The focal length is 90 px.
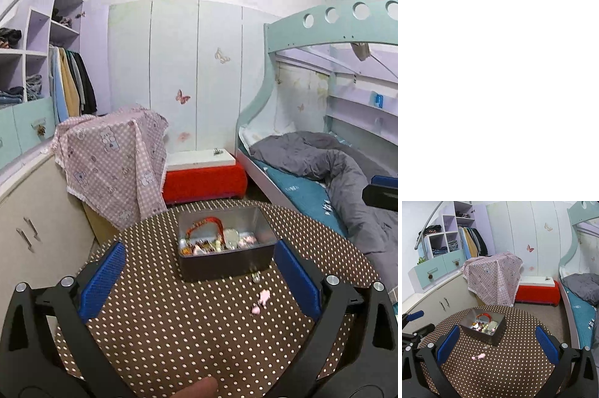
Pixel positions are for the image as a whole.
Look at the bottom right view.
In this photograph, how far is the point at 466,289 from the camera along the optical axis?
45.38 inches

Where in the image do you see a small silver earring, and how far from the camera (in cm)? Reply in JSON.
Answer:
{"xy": [486, 347], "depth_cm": 27.4}

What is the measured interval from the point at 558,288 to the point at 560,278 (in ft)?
0.700

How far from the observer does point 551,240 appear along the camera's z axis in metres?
1.091

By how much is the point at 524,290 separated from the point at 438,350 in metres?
1.410

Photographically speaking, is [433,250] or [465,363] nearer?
[465,363]

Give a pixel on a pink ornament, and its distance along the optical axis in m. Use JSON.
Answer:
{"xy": [480, 356], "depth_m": 0.246}

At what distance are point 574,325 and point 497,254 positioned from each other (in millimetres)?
1534

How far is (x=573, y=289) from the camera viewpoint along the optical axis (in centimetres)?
87.8

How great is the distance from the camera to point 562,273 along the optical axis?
1163mm

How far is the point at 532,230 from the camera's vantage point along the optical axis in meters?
1.113

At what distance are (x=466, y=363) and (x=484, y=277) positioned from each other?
3.095 ft

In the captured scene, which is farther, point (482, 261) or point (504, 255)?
point (504, 255)

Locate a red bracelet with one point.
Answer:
[484,314]

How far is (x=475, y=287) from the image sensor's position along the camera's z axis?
3.892ft

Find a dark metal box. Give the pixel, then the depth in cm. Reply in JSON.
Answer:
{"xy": [485, 336], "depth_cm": 25.6}

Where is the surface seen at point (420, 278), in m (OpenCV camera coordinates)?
(-0.765, -0.202, 0.637)

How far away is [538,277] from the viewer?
1478 millimetres

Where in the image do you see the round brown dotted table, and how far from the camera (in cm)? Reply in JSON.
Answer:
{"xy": [505, 367], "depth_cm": 21.4}

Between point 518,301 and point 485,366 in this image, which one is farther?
point 518,301

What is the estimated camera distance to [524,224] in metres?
1.097

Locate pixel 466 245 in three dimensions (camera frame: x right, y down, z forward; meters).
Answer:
(-0.458, -0.749, 1.071)
